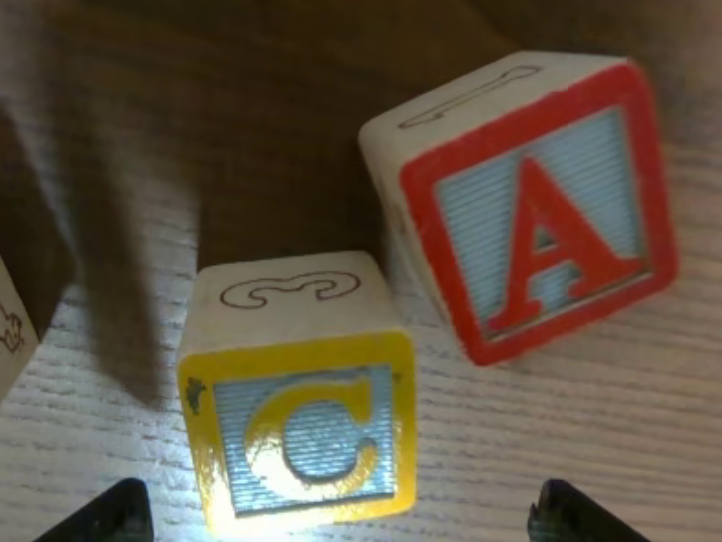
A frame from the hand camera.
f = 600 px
The yellow-faced cube located at (x=294, y=350) width?
A) 2.9 cm
B) 4.2 cm
A) 2.9 cm

Checking: how far is the yellow-faced cube located at (x=294, y=350) from my camera right now?
A) 7.3 cm
B) 15.2 cm
A) 7.3 cm

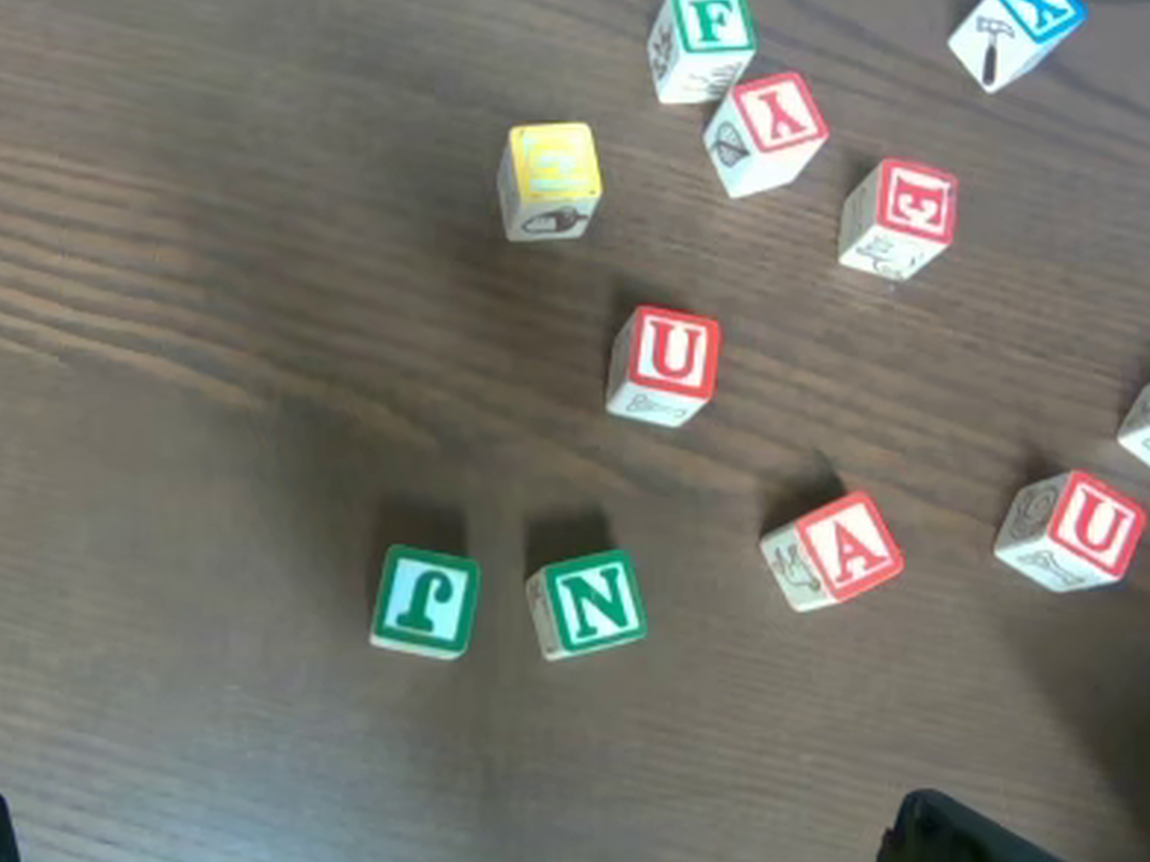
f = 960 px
The yellow-topped cube located at (x=548, y=180) width?
A) 2.2 cm
B) 3.6 cm
B) 3.6 cm

Checking: how far is the yellow-topped cube located at (x=548, y=180) from my camera right now?
A) 72.1 cm
B) 49.6 cm
C) 34.2 cm
C) 34.2 cm

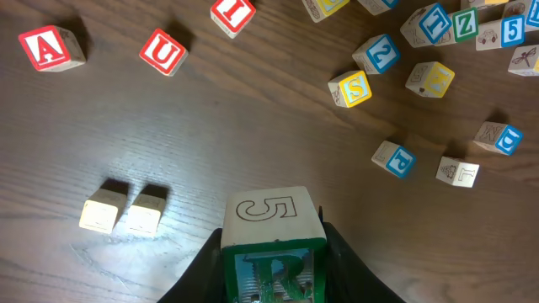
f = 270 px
Checking: how far is the yellow-faced cube located at (x=349, y=85) from my camera right now?
A) 54.3 cm
B) 27.8 cm
C) 105.7 cm
B) 27.8 cm

